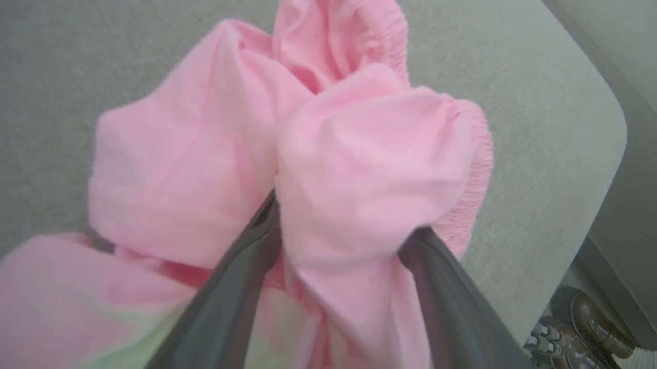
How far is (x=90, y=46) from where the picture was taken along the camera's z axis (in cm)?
14.3

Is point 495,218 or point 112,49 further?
point 495,218

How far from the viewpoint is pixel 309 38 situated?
13.6 centimetres

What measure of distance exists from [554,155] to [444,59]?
0.464 feet

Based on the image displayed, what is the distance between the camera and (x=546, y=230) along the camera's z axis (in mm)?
204

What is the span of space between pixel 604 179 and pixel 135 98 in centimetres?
41.9

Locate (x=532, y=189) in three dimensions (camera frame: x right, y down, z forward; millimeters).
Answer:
(178, 13, 211)

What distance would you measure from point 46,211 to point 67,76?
7.8cm

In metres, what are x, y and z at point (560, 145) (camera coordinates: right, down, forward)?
(0.232, -0.028, 0.239)

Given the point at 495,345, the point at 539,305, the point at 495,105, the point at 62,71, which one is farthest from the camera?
the point at 495,105

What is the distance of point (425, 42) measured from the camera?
224mm

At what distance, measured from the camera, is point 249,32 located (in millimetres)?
132

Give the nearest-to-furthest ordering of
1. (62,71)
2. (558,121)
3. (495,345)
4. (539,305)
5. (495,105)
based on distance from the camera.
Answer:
(495,345) < (62,71) < (539,305) < (495,105) < (558,121)

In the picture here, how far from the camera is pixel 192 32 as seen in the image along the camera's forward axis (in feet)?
0.536

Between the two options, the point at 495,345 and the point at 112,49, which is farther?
the point at 112,49

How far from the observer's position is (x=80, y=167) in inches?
4.80

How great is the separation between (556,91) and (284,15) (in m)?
0.307

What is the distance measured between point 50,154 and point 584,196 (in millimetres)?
407

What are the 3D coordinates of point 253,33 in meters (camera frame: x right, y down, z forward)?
(-0.039, -0.075, 0.133)

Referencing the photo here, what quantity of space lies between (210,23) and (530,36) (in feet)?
1.153

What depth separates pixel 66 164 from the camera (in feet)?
0.395

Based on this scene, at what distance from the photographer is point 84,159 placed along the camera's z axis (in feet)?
0.405

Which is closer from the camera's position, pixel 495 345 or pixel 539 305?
pixel 495 345
